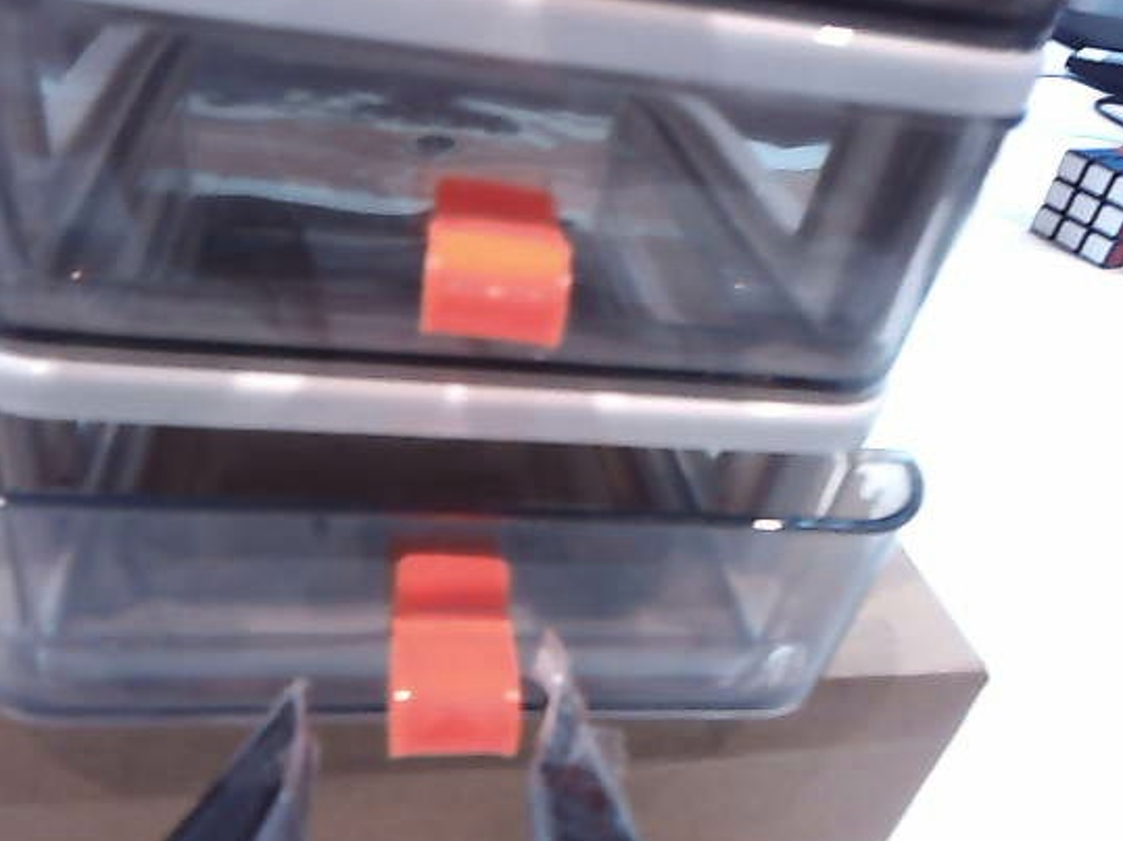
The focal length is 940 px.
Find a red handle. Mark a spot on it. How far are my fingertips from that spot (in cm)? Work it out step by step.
Where the fingertips would meet: at (426, 735), depth ≈ 9.5 cm
Red handle: at (454, 685), depth ≈ 12.1 cm
Forward = object depth - fingertip depth = 12.1 - 9.5 = 2.6 cm
Right of the fingertips ≈ 0.1 cm
Down from the fingertips ≈ 0.4 cm
Distance = √(forward² + right² + down²) = √(2.6² + 0.1² + 0.4²) = 2.6 cm
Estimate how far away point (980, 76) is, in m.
0.11
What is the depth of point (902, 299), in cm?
13.4
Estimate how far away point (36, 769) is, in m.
0.15
